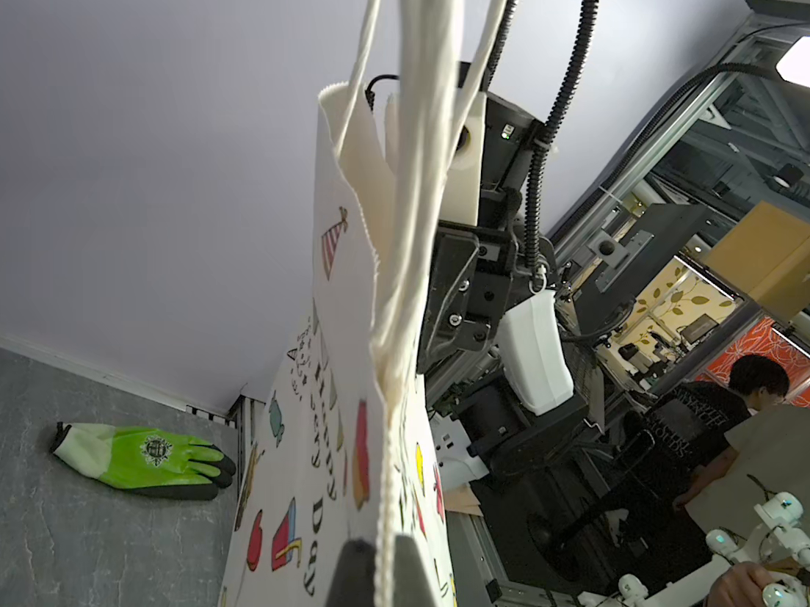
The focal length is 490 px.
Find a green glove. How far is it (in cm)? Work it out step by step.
Position in the image: (145, 461)
Endpoints: (136, 492), (150, 428)
Span in pixels = √((150 − 136)² + (492 − 428)²) = 66 px
Real span ≈ 8.2 cm
Depth = focal length × real span ÷ span in pixels = 490 × 8.2 ÷ 66 = 60.9 cm
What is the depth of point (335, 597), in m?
0.08
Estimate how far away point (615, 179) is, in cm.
77.6
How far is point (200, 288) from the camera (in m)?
0.72
